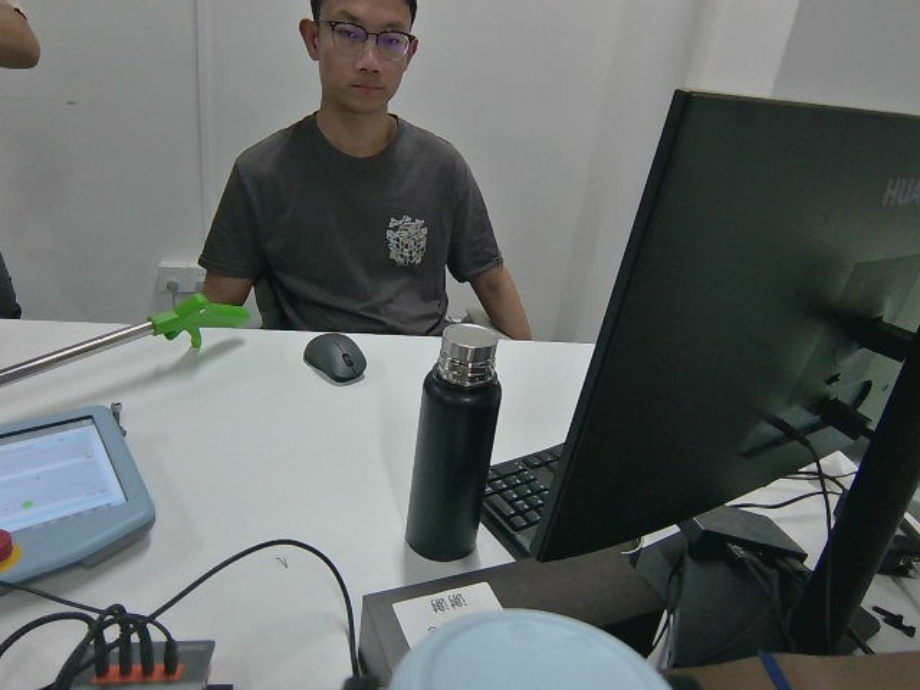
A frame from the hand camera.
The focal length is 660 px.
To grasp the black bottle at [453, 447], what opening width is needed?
6.9 cm.

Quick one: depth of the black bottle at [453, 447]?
57.7 cm.

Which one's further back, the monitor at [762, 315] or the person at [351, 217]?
The person.

